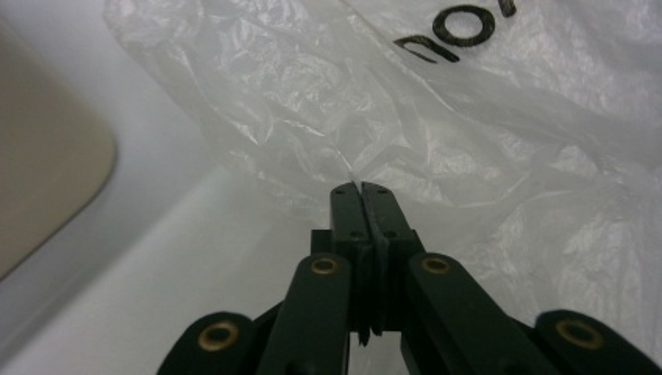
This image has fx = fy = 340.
I'd like to know the distance between point [183, 25] and point [160, 41]. Report lengths in millimeters.
Roughly 15 mm.

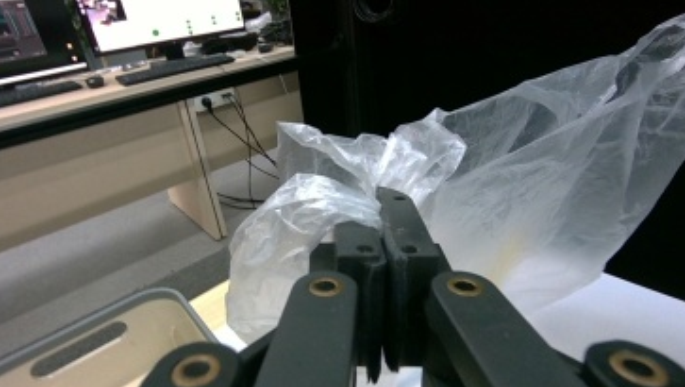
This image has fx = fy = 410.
I'd like to know the distance between point [66, 306] and point [102, 280]. Report lengths in millimeters.
Roughly 166 mm.

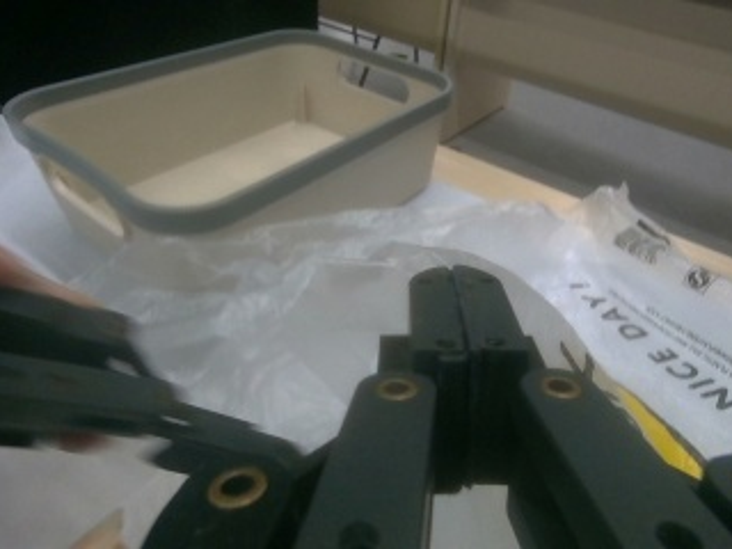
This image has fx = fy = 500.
I'd like to know the distance between point [691, 323] and point [376, 149]. Report lengths in millimeters.
Roughly 226 mm.

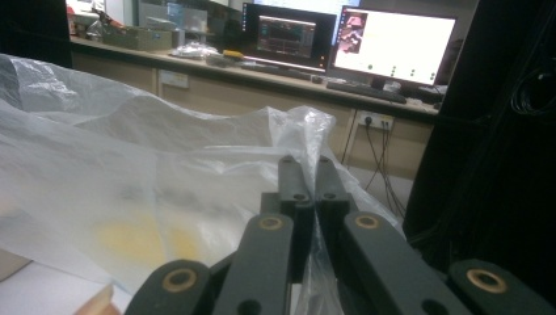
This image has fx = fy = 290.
I'd like to know the distance between point [411, 200] and point [463, 129]. Report lengths in millimeters.
Roughly 417 mm.

